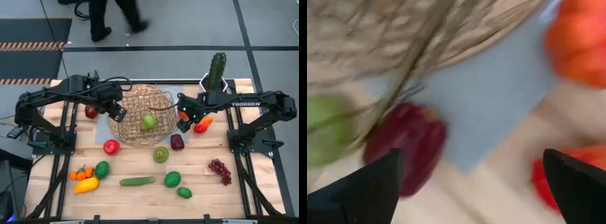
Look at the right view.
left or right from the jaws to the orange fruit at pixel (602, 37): right
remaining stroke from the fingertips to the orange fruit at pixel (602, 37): 5.9cm
